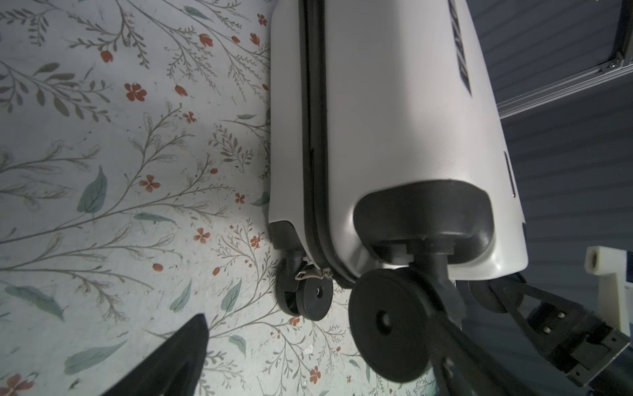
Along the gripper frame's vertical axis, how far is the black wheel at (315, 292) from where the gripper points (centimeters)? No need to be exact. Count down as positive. 11
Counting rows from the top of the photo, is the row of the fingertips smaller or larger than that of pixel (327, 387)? smaller
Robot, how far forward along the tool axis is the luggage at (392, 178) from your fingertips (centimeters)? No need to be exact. 7
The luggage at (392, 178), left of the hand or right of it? right
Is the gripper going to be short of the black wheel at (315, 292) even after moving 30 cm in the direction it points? no
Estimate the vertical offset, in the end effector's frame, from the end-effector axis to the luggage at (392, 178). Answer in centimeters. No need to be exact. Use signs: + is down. -4
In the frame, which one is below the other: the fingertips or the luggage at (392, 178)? the fingertips
